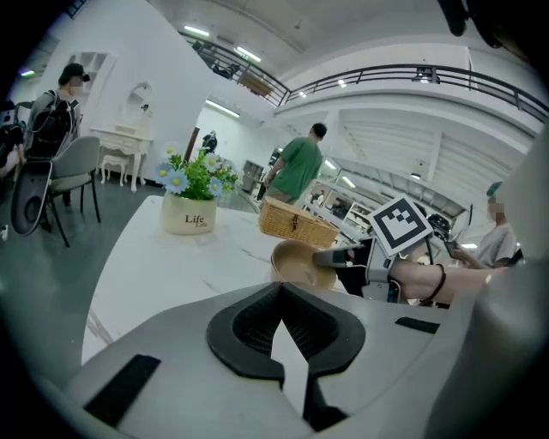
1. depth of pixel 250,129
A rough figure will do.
160 inches.
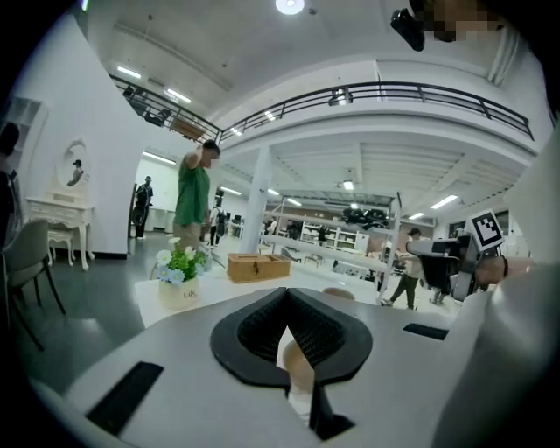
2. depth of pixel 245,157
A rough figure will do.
117 inches.
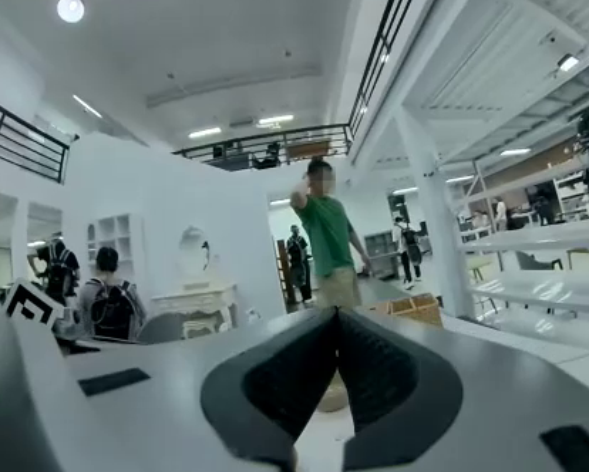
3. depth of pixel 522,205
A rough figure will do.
148 inches.
